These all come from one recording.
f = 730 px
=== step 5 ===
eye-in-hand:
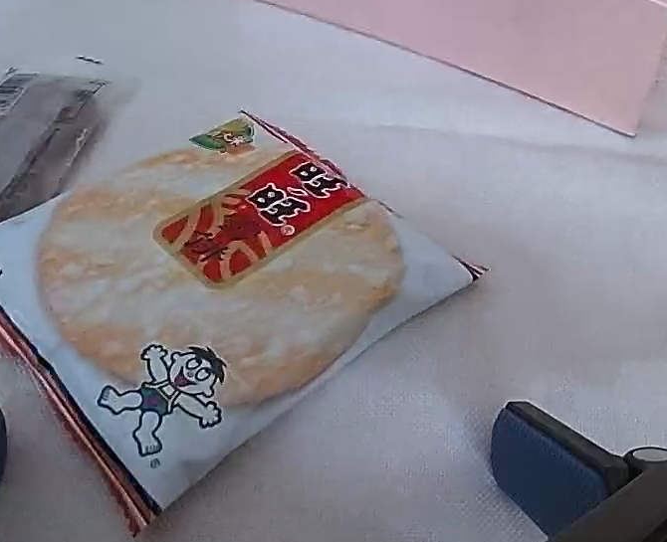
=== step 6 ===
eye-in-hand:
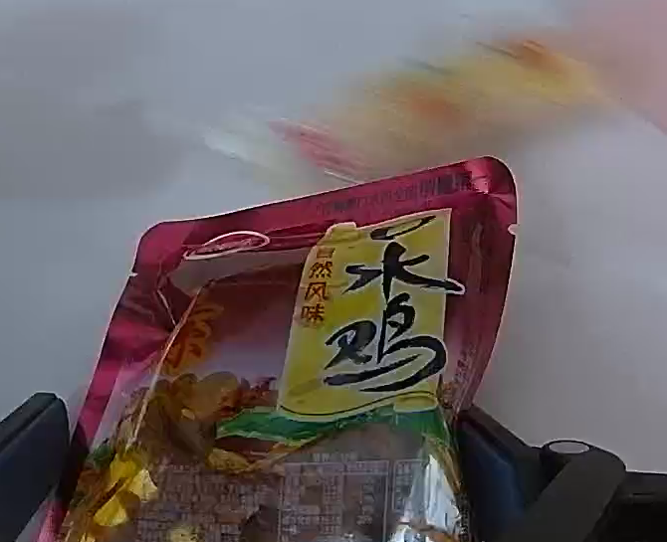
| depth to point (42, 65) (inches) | 9.5 |
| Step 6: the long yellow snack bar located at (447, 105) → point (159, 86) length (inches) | 3.7 |
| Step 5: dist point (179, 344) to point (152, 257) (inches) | 1.0 |
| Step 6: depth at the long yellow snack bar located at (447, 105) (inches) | 8.8 |
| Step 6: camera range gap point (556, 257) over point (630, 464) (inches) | 1.6 |
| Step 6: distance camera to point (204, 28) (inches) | 10.3 |
